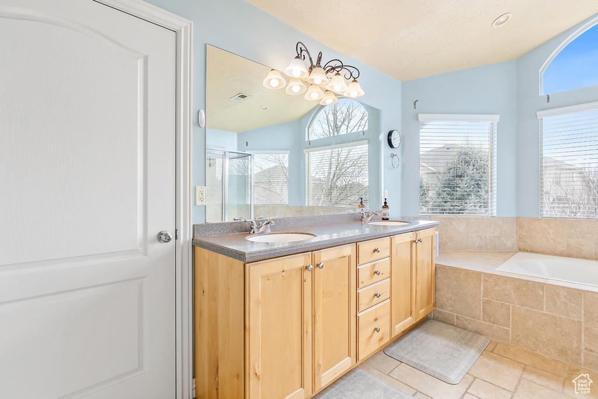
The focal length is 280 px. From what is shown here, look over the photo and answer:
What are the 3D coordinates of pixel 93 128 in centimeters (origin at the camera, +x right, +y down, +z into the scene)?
(-97, -33, 130)

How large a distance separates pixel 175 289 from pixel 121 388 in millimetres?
505

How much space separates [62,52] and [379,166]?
8.52 ft

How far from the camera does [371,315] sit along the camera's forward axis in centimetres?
184

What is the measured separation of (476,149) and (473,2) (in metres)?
1.63

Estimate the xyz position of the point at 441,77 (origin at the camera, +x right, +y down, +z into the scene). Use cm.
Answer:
(166, -142, 321)

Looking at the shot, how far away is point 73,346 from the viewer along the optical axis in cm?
124

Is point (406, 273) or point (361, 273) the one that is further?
point (406, 273)

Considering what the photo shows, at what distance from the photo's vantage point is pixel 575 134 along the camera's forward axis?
2709 millimetres

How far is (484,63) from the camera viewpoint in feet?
10.1

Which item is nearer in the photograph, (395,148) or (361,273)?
(361,273)

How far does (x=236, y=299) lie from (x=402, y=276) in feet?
4.67

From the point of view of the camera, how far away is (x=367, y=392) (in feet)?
5.34

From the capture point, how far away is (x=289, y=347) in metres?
1.37

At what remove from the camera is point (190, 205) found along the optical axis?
1.58 metres

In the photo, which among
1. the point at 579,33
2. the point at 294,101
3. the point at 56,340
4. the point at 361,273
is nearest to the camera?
the point at 56,340

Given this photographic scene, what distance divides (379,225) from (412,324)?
0.84m

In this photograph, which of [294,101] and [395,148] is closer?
[294,101]

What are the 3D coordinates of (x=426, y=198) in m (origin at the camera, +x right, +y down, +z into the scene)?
(1.50, -0.01, 3.25)

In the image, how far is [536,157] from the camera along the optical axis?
9.67 feet

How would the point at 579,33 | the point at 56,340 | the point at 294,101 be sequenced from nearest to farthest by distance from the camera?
the point at 56,340
the point at 294,101
the point at 579,33

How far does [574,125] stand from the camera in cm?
271

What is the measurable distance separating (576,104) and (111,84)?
3.87 metres
